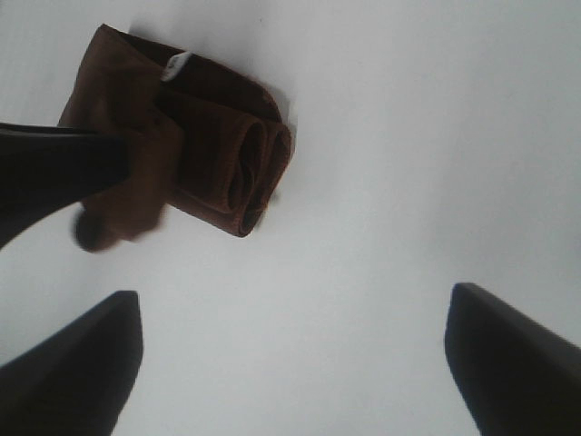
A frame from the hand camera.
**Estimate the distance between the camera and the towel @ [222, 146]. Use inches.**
Approximately 11 inches.

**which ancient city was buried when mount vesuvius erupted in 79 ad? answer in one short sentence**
pompeii was buried by the eruption, along with nearby herculaneum.

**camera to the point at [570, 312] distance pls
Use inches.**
Approximately 10 inches.

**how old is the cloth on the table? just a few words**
can't tell from a photo

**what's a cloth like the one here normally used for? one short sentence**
it's normally used for wiping or drying things.

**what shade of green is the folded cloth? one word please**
brown

